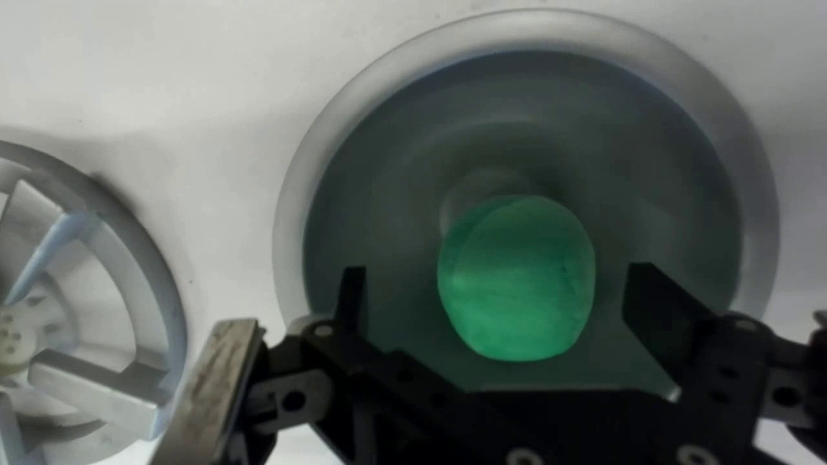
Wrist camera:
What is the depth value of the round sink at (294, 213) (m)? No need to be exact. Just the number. 0.16
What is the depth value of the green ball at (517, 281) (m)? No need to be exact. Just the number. 0.15
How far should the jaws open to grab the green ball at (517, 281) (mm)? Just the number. 51
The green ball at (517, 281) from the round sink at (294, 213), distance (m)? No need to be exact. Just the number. 0.08
